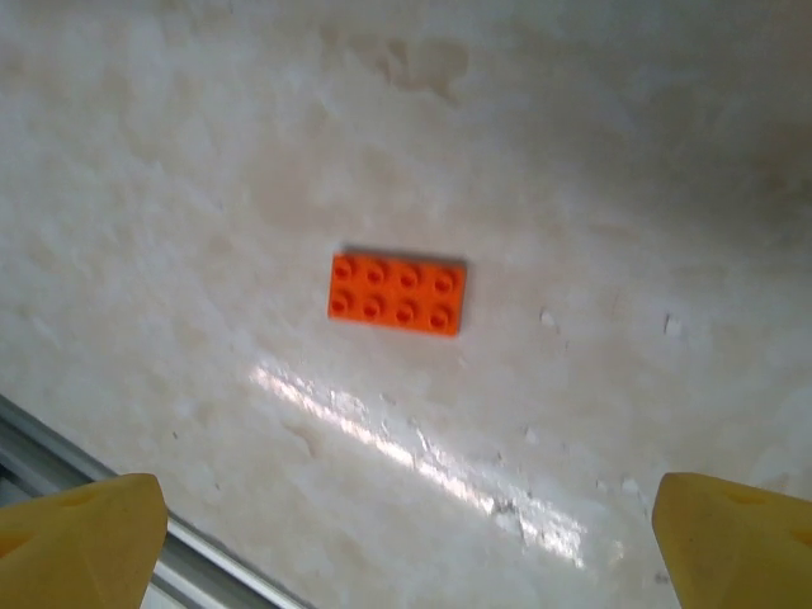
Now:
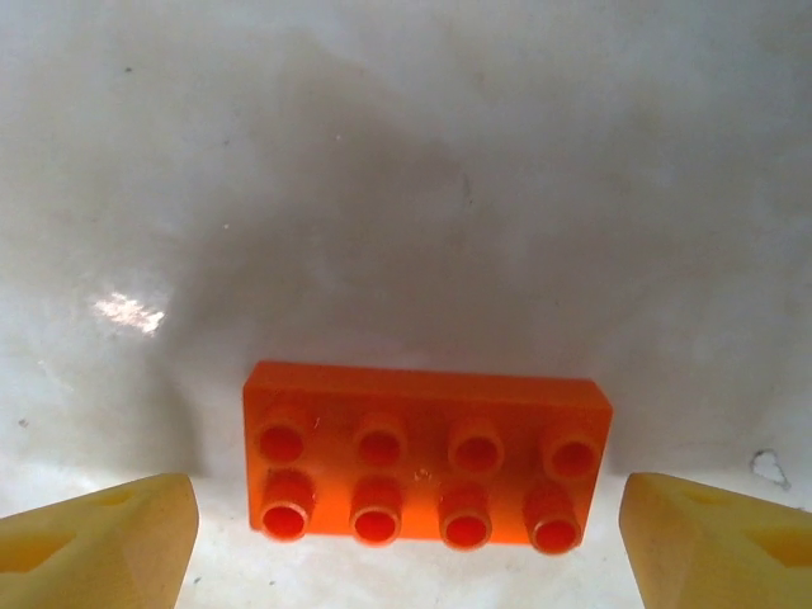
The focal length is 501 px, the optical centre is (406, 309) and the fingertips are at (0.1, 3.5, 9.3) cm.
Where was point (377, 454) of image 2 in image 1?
[373, 280]
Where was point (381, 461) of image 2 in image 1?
[374, 283]
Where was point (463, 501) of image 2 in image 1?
[403, 303]
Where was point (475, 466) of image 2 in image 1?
[407, 288]
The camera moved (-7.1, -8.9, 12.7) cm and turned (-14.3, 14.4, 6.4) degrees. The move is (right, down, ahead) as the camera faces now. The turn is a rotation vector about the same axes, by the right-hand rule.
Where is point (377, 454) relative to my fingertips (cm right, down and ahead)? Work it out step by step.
Match in image 1: (373, 280)
Lens distortion: small
With the camera's turn undone = (373, 280) rotated by (14.3, -14.4, -6.4) degrees = (225, 156)
Disparity in y = 156 - 454 = -298 px
Pixels from centre = 156 - 309 = -153 px
Depth = (focal length * move down - pixels from centre * move ahead) / disparity = (501 * (-8.9) - (-153) * 12.7) / (-298) = (-4458.9 - (-1943.1)) / (-298) = -2515.8 / (-298) = 8.4 cm
Right of the camera = (x - centre x) * depth / focal length = (377 - 406) * 8.4 / 501 = -0.5 cm
Down from the camera = (y - centre y) * depth / focal length = (454 - 309) * 8.4 / 501 = 2.4 cm
From the fingertips = (right, down, depth) - fingertips = (-0.5, 2.4, 8.4) - (0.1, 3.5, 9.3) = (-0.6, -1.1, -0.9) cm
Between the fingers? maybe
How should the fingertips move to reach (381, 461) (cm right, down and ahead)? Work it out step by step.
Match in image 1: (374, 283)
Lens distortion: small
With the camera's turn undone = (374, 283) rotated by (14.3, -14.4, -6.4) degrees = (227, 160)
Disparity in y = 160 - 461 = -301 px
Pixels from centre = 160 - 309 = -149 px
Depth = (focal length * move down - pixels from centre * move ahead) / disparity = (501 * (-8.9) - (-149) * 12.7) / (-301) = (-4458.9 - (-1892.3)) / (-301) = -2566.6 / (-301) = 8.5 cm
Right of the camera = (x - centre x) * depth / focal length = (381 - 406) * 8.5 / 501 = -0.4 cm
Down from the camera = (y - centre y) * depth / focal length = (461 - 309) * 8.5 / 501 = 2.6 cm
From the fingertips = (right, down, depth) - fingertips = (-0.4, 2.6, 8.5) - (0.1, 3.5, 9.3) = (-0.5, -0.9, -0.8) cm
Between the fingers? maybe
